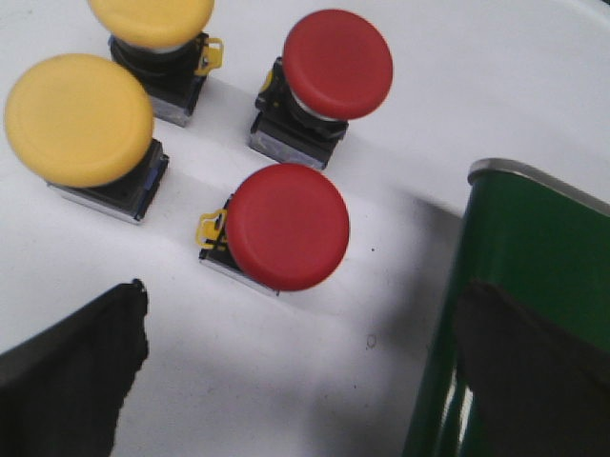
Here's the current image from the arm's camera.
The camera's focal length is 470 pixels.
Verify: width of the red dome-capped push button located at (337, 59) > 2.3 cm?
yes

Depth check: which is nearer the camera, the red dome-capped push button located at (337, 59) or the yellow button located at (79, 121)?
the yellow button

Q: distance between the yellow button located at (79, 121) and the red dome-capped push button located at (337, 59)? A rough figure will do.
8 cm

